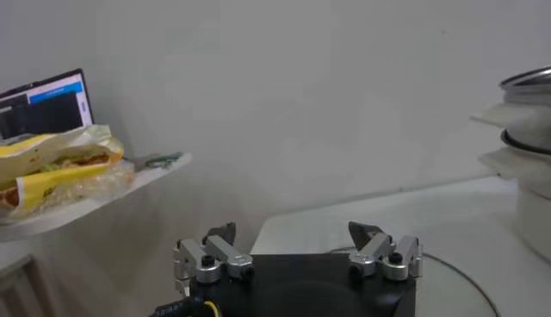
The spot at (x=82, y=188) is 9 in above the table.
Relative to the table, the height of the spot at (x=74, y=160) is 10 in.
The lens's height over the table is 11 in.
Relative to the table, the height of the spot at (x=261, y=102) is 11 in.
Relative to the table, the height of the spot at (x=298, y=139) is 7 in.
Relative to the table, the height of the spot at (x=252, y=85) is 12 in.
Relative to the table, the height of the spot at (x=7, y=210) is 9 in.
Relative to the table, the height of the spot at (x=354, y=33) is 14 in.
